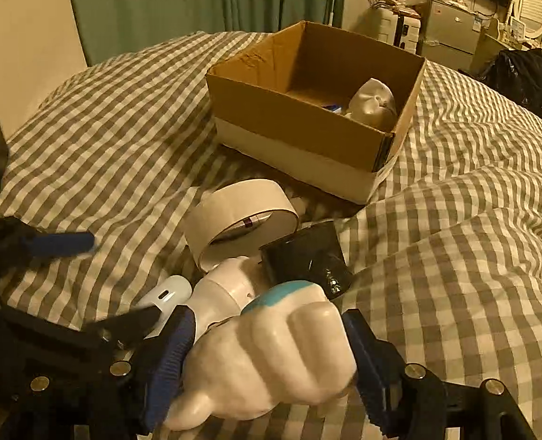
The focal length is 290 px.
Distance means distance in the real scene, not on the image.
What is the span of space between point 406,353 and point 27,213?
29.9cm

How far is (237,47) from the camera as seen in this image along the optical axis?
477mm

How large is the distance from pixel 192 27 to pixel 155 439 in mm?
1936

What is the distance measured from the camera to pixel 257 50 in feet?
1.021

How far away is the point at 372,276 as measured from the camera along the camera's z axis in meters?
0.196

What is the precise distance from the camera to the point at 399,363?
0.074 meters

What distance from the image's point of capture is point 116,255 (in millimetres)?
208

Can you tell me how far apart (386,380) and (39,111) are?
1.323 ft

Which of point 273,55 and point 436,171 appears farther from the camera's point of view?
point 273,55

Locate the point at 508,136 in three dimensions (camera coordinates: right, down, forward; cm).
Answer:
(35.4, -13.0, 31.6)

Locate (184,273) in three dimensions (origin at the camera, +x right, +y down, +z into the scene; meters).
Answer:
(-0.071, 0.044, 0.230)

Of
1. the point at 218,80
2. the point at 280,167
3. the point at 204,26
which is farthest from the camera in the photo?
the point at 204,26

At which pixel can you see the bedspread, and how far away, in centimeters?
(482, 250), 16.1 centimeters

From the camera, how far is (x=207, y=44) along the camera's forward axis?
459 mm

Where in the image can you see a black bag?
(525, 75)

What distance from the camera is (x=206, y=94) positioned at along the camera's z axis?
1.221ft

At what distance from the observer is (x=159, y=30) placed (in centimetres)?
116.1

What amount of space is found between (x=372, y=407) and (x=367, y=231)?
19.2cm

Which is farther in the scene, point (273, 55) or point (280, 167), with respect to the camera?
point (273, 55)
